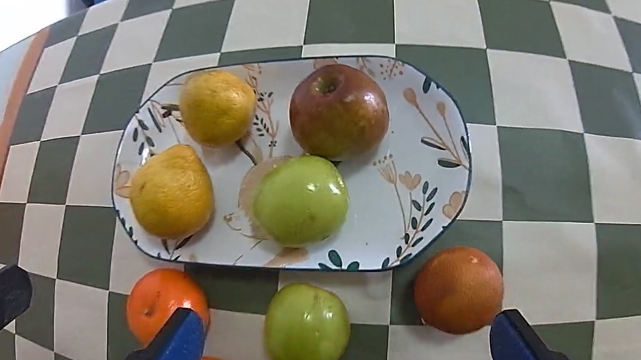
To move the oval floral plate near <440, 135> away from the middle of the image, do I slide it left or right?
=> right
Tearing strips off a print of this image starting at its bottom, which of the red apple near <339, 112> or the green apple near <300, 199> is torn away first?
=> the green apple
